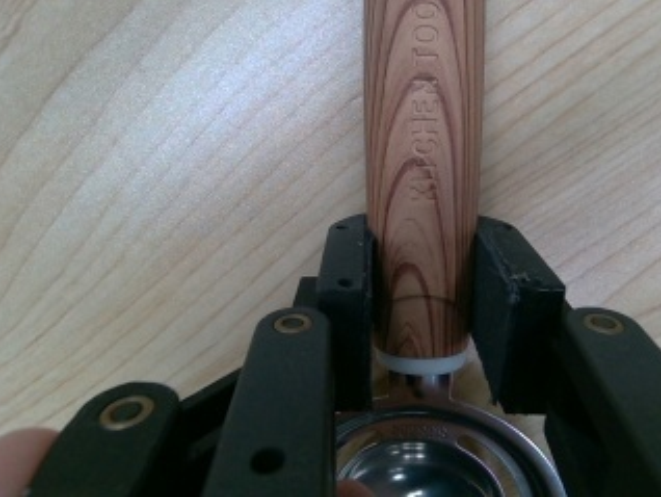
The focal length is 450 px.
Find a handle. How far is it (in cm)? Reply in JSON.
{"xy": [425, 34], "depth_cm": 7.5}
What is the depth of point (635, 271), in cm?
10.8
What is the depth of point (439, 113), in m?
0.078
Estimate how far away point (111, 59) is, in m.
0.100
